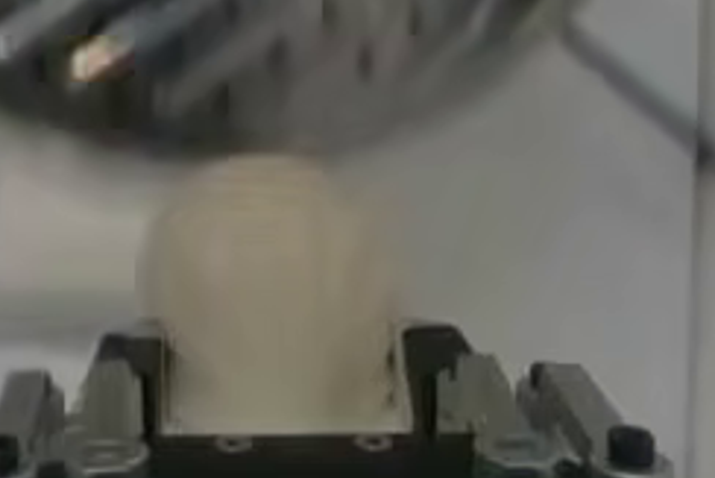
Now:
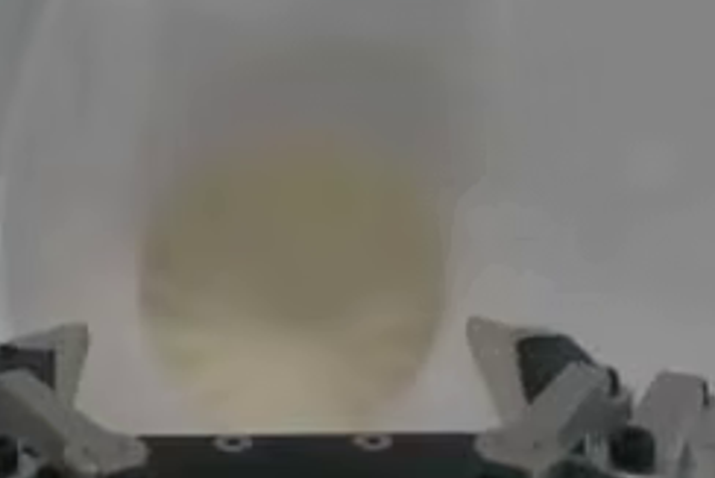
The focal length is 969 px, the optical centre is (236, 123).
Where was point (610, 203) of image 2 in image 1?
out of view
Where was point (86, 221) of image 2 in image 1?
out of view
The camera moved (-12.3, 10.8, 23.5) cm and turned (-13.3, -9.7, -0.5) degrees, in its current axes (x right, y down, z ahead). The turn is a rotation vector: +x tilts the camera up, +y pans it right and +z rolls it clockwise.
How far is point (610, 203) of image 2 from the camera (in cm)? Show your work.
Same point in image 1: out of view, so can't triangulate
Depth ≈ 25.5 cm
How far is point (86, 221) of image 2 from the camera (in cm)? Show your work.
Same point in image 1: out of view, so can't triangulate
Depth ≈ 25.2 cm
